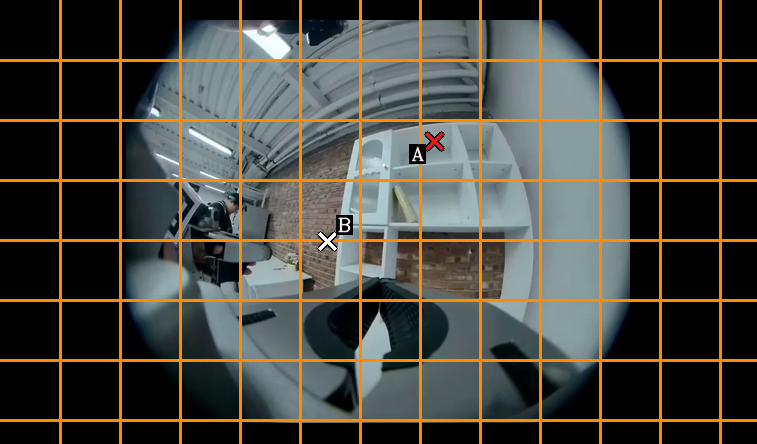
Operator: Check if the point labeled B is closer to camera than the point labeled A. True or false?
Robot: false
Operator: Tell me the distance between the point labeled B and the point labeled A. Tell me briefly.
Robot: From the point labeled B to the point labeled A it is 49.4 in.
